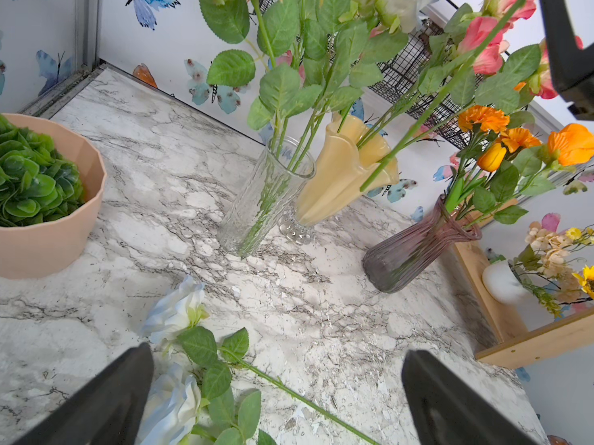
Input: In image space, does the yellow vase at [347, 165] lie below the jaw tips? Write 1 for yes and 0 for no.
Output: 0.
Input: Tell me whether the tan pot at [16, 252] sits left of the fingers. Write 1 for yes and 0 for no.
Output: 1
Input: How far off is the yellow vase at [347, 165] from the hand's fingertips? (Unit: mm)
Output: Close to 344 millimetres.
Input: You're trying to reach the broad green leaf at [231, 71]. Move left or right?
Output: Left, judging by the image.
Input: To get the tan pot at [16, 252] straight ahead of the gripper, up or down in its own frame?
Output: In the end effector's frame, pointing straight at the tan pot at [16, 252] requires the gripper to move down.
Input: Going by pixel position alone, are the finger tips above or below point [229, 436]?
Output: In the photo, the finger tips are above point [229, 436].
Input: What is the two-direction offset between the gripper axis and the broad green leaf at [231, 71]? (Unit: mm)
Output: Move the gripper 45 millimetres to the left and 80 millimetres up.
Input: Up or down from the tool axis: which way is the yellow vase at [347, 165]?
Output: To aim directly at the yellow vase at [347, 165], the end effector must shift, in its own frame, down.
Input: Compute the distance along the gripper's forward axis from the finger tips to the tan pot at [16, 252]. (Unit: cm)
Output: Looks like 14.7 centimetres.
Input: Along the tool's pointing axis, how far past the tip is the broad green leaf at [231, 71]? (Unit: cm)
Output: Looks like 23.9 centimetres.
